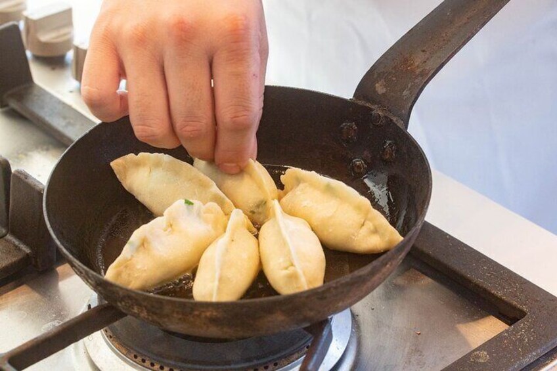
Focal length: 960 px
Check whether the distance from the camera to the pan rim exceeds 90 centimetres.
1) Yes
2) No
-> 2)
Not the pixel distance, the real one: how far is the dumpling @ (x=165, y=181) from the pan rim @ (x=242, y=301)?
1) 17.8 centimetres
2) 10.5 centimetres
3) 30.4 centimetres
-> 1)
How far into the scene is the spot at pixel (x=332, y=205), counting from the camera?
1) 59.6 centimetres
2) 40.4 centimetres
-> 1)
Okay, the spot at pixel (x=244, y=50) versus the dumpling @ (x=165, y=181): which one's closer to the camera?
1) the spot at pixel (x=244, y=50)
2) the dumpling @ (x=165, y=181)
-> 1)
